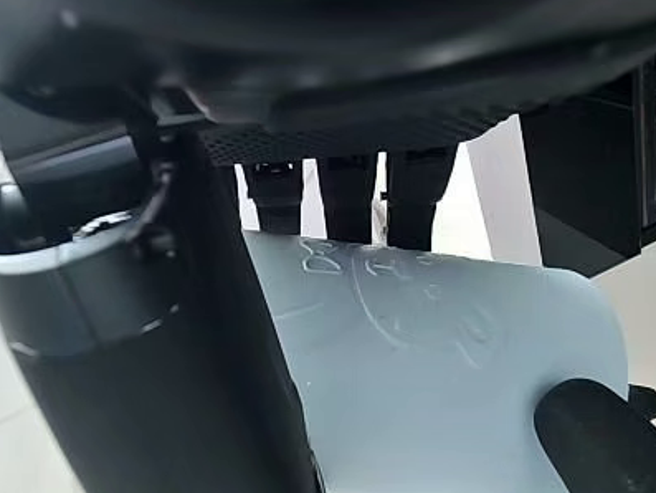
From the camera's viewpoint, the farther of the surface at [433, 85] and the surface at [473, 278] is the surface at [473, 278].
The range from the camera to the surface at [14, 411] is 0.520 metres.
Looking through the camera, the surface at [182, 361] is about 0.061 metres away.
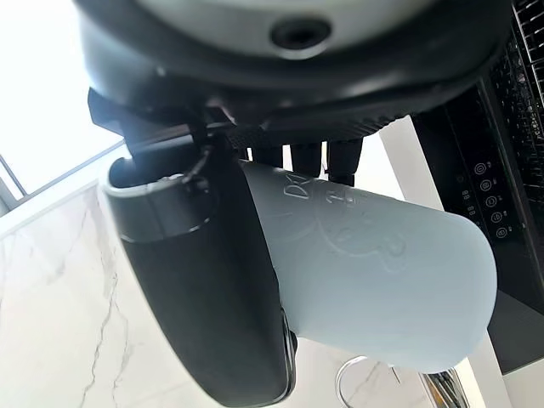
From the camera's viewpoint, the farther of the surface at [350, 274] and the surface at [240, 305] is the surface at [350, 274].
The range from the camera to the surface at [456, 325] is 0.086 metres.
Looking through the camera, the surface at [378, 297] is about 0.086 metres away.
